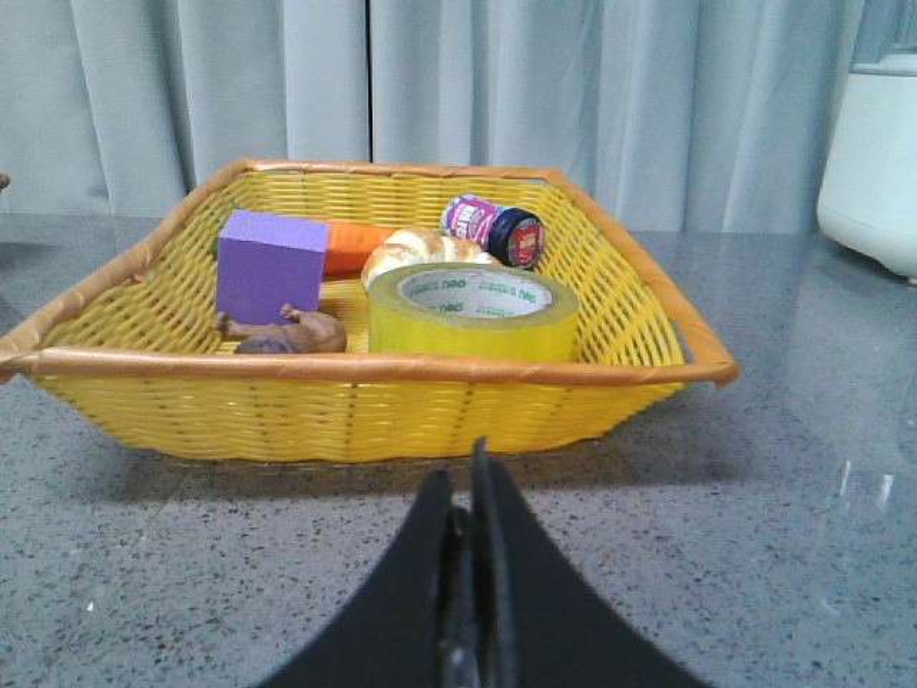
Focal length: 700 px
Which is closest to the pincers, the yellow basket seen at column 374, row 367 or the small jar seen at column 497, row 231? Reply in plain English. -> The hand is nearer to either the yellow basket seen at column 374, row 367 or the small jar seen at column 497, row 231, and that one is the yellow basket.
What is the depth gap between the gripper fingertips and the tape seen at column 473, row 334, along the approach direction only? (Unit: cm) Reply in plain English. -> Counting only the direction the gripper points, the tape seen at column 473, row 334 is ahead of the jaw tips by 20.2 cm.
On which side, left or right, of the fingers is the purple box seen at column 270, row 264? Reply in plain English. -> To grasp the purple box seen at column 270, row 264, the jaws have to slide left.
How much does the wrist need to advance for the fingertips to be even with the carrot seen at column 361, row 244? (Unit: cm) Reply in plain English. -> In the gripper's forward direction, the gap from the tips to the carrot seen at column 361, row 244 measures 41.7 cm.
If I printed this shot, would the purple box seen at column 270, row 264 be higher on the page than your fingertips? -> Yes.
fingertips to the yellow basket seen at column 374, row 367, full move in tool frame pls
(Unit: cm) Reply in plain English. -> Using the gripper's own axes, the move from the fingertips to the yellow basket seen at column 374, row 367 is 3.4 cm to the left, 3.8 cm down and 14.8 cm forward.
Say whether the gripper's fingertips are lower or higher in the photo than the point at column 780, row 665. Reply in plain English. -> The gripper's fingertips are higher in the photo.
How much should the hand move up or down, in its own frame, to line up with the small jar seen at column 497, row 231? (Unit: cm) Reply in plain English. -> The up/down move of the end effector in its own frame that lines it up with the small jar seen at column 497, row 231 is 4.8 cm down.
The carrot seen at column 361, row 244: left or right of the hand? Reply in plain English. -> To reach the carrot seen at column 361, row 244, the hand has to go left.
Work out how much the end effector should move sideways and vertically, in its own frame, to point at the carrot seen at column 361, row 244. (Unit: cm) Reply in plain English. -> To center the carrot seen at column 361, row 244 on the tool axis, the gripper moves 7.5 cm to the left and 5.6 cm down.
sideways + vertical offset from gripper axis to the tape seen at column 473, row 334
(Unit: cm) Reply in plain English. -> The in-plane displacement from the gripper axis to the tape seen at column 473, row 334 amounts to 0.4 cm to the right and 4.5 cm down.
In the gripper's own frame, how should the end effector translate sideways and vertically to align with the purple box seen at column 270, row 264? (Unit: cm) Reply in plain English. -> To line the gripper up with the purple box seen at column 270, row 264 in its own frame, it should move 11.3 cm to the left and 4.0 cm down.
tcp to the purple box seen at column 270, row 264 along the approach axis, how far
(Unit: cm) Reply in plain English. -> The remaining forward travel before the fingers are even with the purple box seen at column 270, row 264 is 30.3 cm.
